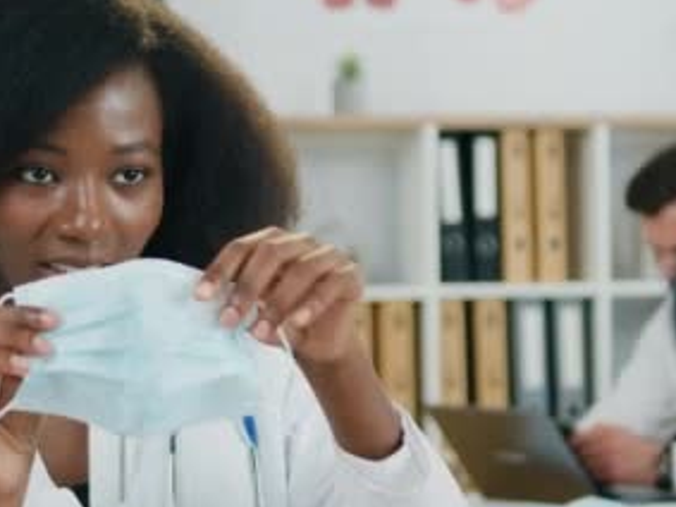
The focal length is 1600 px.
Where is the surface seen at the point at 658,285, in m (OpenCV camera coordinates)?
(0.84, 0.08, 4.18)

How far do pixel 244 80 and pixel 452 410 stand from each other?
4.35ft

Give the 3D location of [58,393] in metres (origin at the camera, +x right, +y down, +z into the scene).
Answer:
(-0.22, 0.11, 1.27)

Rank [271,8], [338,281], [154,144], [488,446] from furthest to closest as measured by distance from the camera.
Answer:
[271,8]
[488,446]
[154,144]
[338,281]

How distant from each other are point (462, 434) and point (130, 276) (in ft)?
5.57

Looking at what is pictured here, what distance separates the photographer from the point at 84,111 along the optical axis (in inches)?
57.1

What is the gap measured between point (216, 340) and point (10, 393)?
0.55ft

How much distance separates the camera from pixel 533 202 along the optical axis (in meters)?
4.10

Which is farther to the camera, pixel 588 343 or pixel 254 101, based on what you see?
pixel 588 343

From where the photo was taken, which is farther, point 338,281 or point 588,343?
point 588,343

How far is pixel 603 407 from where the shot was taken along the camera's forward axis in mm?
3554

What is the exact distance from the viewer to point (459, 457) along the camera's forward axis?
9.66 feet

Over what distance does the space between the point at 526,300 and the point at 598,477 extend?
1.18 metres

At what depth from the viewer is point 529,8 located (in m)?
4.47

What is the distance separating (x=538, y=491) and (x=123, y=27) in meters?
1.54

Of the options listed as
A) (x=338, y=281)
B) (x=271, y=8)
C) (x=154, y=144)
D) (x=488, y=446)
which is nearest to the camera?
(x=338, y=281)

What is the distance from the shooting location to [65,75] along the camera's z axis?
1.44m

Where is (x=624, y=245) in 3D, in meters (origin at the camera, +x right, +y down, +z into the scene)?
(0.79, -0.02, 4.43)

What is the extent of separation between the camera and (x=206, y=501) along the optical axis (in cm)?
149

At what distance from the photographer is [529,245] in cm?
409

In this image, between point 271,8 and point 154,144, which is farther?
point 271,8

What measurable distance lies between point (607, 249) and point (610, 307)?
8.4 inches
